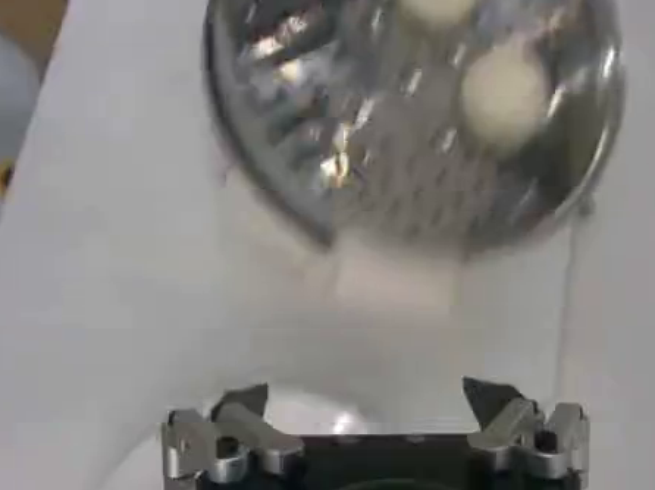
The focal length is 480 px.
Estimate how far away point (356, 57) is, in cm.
36.1
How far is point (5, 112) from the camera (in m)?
0.868
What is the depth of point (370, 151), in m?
0.358
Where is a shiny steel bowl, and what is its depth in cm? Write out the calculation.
Pixel: (359, 162)
Edge pixels: (221, 129), (617, 129)
Size in pixels = 617 - 221 = 396 px
Real size ≈ 27.4 cm
Depth = focal length · real size / size in pixels = 480 · 27.4 / 396 = 33.2 cm
